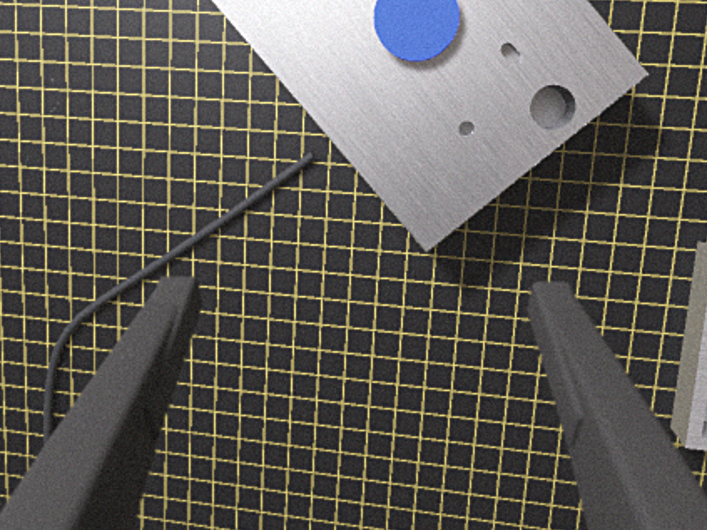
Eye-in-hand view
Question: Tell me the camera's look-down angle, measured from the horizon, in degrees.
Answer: 73

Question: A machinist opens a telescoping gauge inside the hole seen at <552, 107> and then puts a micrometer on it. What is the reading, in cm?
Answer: 2

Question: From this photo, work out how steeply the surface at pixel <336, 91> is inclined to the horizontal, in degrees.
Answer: 0

